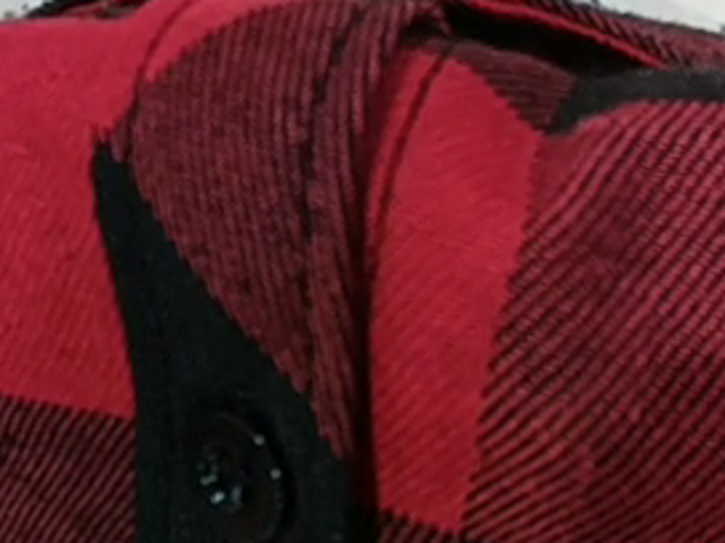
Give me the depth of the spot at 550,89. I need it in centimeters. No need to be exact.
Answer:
The camera is 7cm from the spot at 550,89.
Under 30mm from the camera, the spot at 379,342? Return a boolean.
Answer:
false
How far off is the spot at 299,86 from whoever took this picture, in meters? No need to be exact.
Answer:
I'd say 0.07m.
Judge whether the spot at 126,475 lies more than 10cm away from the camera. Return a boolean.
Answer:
false
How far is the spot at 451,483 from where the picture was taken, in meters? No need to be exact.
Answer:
About 0.07m from the camera.
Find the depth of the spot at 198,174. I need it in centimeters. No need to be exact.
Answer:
7cm or so.
